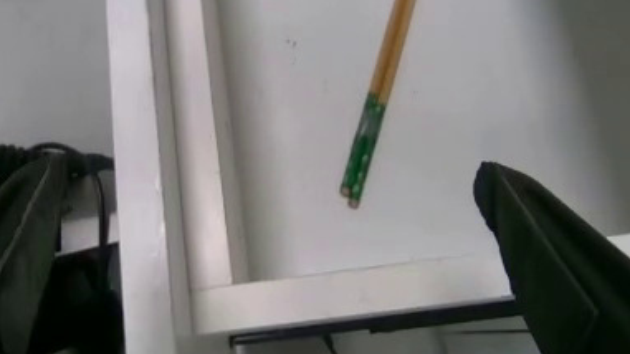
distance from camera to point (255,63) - 40cm
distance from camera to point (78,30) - 82cm
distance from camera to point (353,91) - 40cm
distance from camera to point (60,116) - 78cm
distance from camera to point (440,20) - 42cm
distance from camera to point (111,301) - 55cm
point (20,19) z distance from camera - 83cm
